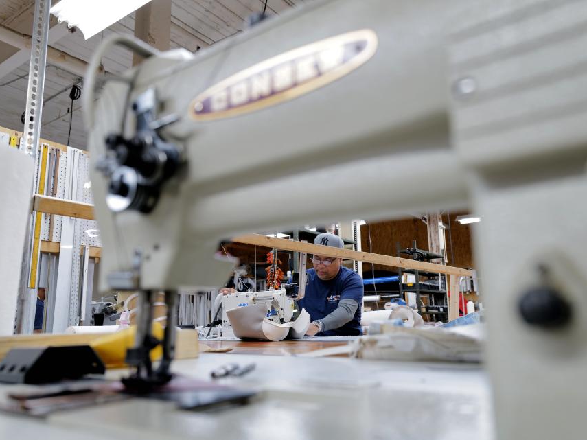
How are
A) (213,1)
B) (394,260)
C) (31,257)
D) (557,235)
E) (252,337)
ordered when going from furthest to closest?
(213,1) > (394,260) > (252,337) > (31,257) > (557,235)

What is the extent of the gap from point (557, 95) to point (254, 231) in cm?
45

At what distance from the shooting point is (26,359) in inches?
34.5

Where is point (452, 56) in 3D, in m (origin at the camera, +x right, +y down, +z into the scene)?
(0.14, -0.14, 0.41)

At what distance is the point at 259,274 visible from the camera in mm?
5165

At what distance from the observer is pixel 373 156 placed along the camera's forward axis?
1.74 ft

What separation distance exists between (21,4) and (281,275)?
369 cm

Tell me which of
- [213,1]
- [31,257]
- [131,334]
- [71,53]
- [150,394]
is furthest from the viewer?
[71,53]

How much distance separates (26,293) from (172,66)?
109cm

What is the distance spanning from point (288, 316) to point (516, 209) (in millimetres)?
2332

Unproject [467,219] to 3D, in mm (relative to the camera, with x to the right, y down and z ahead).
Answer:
(3609, -14, 9570)

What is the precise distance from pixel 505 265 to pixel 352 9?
352mm

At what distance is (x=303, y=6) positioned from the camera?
597mm

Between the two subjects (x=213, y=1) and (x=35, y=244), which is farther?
(x=213, y=1)

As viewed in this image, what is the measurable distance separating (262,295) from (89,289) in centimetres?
133

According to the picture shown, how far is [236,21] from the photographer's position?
4837 millimetres

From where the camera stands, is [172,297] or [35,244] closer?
[172,297]

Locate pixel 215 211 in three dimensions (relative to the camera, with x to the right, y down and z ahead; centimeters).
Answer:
(-12, -1, 69)

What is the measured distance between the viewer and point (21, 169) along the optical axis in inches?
46.6

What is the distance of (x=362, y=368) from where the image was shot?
0.91m

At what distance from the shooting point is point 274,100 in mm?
599

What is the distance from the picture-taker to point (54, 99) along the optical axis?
655 centimetres

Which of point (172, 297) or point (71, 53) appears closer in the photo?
point (172, 297)
